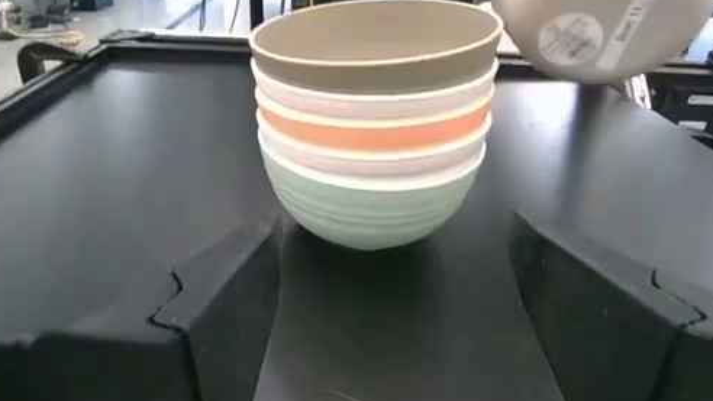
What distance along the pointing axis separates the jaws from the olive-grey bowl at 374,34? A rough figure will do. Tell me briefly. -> The olive-grey bowl at 374,34: 26 cm.
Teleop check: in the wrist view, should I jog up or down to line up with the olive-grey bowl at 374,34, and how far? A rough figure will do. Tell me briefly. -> Nudge it 2 cm up.
